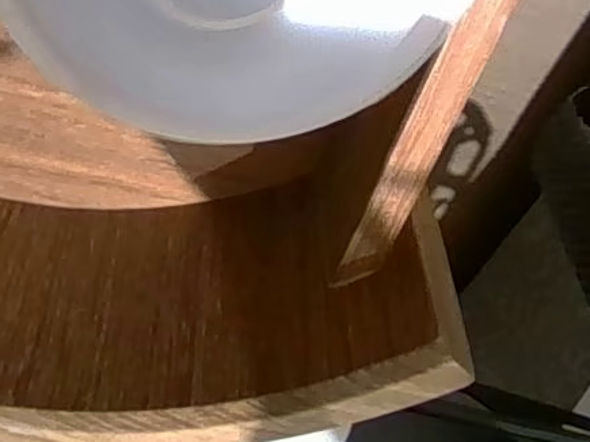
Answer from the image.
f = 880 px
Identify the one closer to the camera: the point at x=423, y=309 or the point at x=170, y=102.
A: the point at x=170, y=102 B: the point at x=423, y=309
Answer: A: the point at x=170, y=102
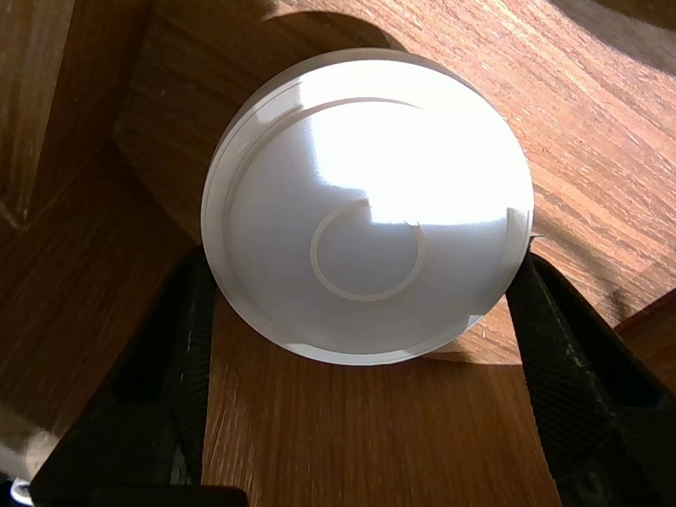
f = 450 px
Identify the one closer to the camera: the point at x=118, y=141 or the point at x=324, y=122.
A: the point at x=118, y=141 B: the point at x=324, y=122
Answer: B: the point at x=324, y=122
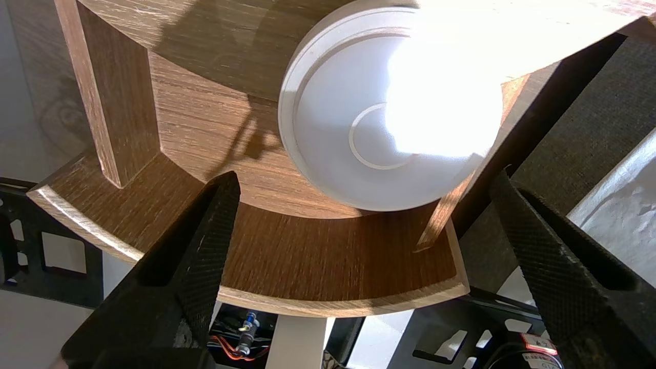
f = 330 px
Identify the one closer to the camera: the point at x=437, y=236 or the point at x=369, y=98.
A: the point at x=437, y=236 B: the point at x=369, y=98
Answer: B: the point at x=369, y=98
